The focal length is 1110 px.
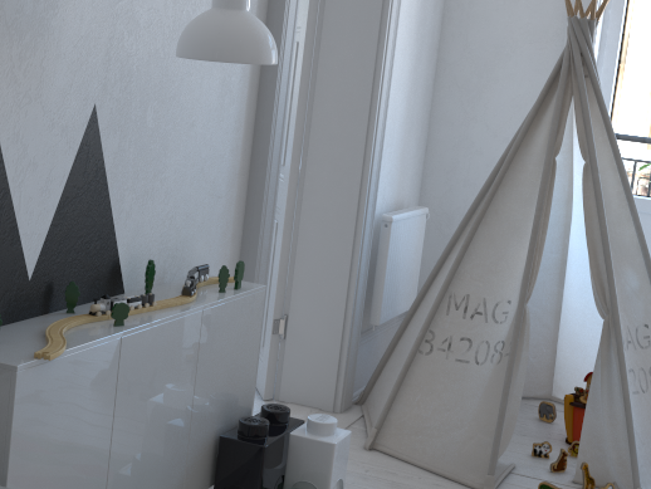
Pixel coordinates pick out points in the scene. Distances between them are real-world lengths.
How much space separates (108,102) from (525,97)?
240 cm

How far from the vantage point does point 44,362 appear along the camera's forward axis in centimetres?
192

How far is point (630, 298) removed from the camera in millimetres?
3555

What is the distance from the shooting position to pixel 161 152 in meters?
2.52

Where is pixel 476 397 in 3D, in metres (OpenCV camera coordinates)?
(0.47, 0.47, 3.43)

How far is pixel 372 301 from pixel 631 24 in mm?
1520

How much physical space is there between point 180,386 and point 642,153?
8.38ft

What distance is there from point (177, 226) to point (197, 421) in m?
0.46

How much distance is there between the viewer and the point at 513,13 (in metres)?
4.32

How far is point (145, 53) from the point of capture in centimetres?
238

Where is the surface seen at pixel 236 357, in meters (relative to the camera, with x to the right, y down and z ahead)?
(-0.21, 0.27, 2.66)

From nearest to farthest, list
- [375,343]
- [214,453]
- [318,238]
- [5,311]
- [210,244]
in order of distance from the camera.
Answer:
[5,311] < [214,453] < [210,244] < [318,238] < [375,343]

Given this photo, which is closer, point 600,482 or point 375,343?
point 600,482

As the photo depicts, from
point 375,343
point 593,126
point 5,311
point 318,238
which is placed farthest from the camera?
point 375,343

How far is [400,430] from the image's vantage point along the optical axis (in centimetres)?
353

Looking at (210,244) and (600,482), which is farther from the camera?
(600,482)

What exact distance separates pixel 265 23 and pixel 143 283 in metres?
0.80

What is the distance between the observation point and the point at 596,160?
11.4 feet

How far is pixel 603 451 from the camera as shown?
346cm

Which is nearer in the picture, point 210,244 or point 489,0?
point 210,244

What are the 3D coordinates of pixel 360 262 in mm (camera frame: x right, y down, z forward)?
(119, 59, 3809)

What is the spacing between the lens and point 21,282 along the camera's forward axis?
212 cm

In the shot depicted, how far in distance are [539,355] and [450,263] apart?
2.16ft
